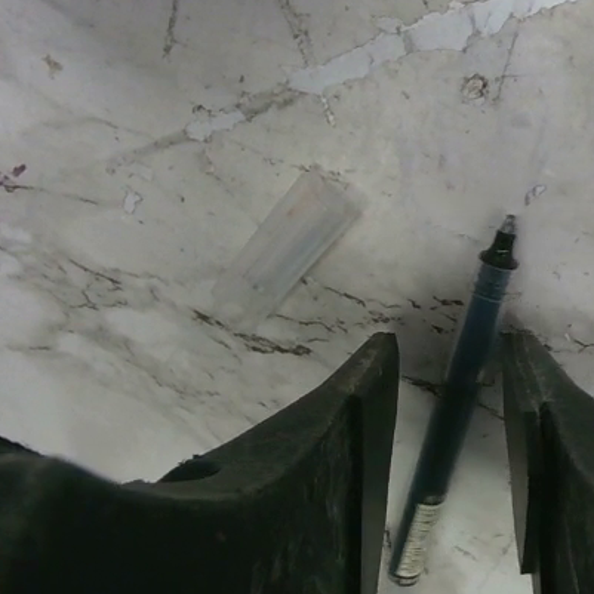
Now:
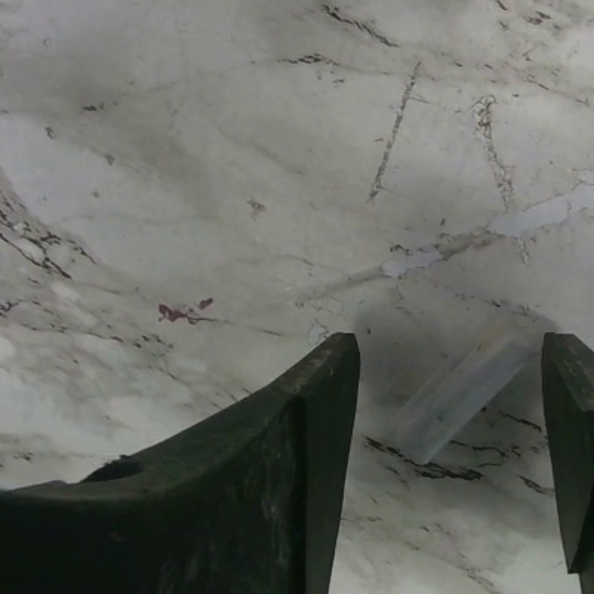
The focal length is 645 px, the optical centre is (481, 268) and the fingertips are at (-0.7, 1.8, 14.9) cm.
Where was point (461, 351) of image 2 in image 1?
[274, 219]
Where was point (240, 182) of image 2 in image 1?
[32, 38]
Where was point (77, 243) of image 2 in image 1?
out of view
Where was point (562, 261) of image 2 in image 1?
[369, 121]
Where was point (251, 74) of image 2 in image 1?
out of view
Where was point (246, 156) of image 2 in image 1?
[33, 7]
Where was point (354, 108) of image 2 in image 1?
out of view
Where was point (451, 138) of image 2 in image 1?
out of view
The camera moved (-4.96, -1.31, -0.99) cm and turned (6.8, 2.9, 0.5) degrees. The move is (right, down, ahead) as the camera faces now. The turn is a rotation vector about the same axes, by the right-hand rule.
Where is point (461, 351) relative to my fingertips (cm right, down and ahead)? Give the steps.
In image 1: (274, 219)
Lens distortion: small
Without the rotation = (274, 219) rotated by (-6.8, -2.9, -0.5) degrees = (238, 297)
Parallax in x = 238 - 461 = -223 px
Pixels from centre = 238 - 481 = -243 px
Depth = (focal length * move right - pixels from centre * move ahead) / parallax = (645 * (-4.96) - (-243) * (-0.99)) / (-223) = (-3199.2 - 240.57) / (-223) = -3439.77 / (-223) = 15.4 cm
Right of the camera = (x - centre x) * depth / focal length = (461 - 481) * 15.4 / 645 = -0.5 cm
Down from the camera = (y - centre y) * depth / focal length = (351 - 268) * 15.4 / 645 = 2.0 cm
Offset = (right, down, depth) - fingertips = (-0.5, 2.0, 15.4) - (-0.7, 1.8, 14.9) = (0.2, 0.2, 0.5) cm
Is that point where the fingertips would close? yes
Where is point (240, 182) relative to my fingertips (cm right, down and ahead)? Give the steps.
In image 1: (32, 38)
Lens distortion: small
Without the rotation = (32, 38) rotated by (-6.8, -2.9, -0.5) degrees = (-3, 118)
Parallax in x = -3 - 240 = -243 px
Pixels from centre = -3 - 481 = -484 px
Depth = (focal length * move right - pixels from centre * move ahead) / parallax = (645 * (-4.96) - (-484) * (-0.99)) / (-243) = (-3199.2 - 479.16) / (-243) = -3678.36 / (-243) = 15.1 cm
Right of the camera = (x - centre x) * depth / focal length = (240 - 481) * 15.1 / 645 = -5.6 cm
Down from the camera = (y - centre y) * depth / focal length = (182 - 268) * 15.1 / 645 = -2.0 cm
Offset = (right, down, depth) - fingertips = (-5.6, -2.0, 15.1) - (-0.7, 1.8, 14.9) = (-4.9, -3.8, 0.2) cm
Is that point where the fingertips would close? no
